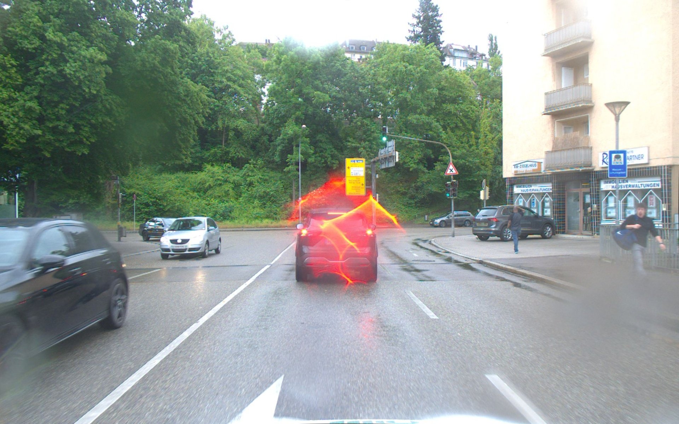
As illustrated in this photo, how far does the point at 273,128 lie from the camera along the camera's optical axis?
64.5 m

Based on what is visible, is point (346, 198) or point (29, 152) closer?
point (29, 152)

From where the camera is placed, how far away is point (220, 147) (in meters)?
68.1

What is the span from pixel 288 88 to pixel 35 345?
54539 mm

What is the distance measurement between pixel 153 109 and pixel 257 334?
1945cm

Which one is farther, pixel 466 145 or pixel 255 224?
pixel 466 145

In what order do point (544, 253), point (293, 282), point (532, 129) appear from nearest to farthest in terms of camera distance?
point (293, 282), point (544, 253), point (532, 129)

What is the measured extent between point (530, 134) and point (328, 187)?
34387 millimetres

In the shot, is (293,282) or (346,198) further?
(346,198)

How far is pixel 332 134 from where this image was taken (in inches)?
2628

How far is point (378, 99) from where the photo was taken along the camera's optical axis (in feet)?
202

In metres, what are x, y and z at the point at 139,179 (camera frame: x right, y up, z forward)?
(-23.74, 3.23, 66.04)

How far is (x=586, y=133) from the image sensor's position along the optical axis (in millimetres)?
29259

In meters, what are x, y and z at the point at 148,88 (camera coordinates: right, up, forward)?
(-7.94, 4.63, 23.09)

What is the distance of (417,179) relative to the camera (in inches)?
2639

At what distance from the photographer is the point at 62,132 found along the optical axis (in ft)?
71.8

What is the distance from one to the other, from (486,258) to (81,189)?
18.6m

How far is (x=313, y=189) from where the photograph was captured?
6220cm

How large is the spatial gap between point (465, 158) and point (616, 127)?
3534 centimetres

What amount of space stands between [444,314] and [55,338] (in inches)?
208

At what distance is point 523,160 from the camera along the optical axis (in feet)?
104

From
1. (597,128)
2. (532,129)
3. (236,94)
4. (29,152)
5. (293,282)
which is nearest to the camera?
(293,282)

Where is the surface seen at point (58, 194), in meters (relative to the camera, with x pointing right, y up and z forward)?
(-12.51, 0.57, 24.92)
